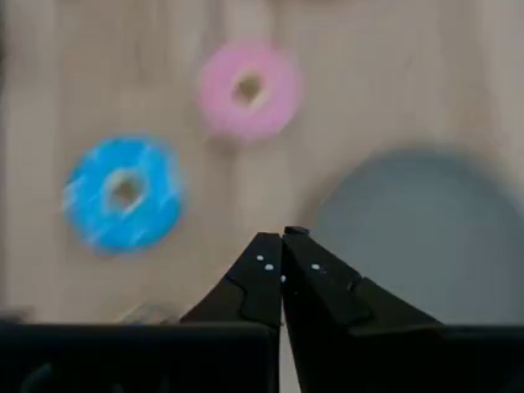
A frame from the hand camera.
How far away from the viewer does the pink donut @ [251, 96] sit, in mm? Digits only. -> 300
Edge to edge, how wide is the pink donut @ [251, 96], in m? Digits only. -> 0.077
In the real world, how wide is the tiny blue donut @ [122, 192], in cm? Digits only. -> 8.0
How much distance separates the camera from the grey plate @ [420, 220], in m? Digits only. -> 0.321
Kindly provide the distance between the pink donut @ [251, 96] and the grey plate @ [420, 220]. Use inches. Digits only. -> 6.7
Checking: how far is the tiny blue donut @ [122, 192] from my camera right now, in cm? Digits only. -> 28.1
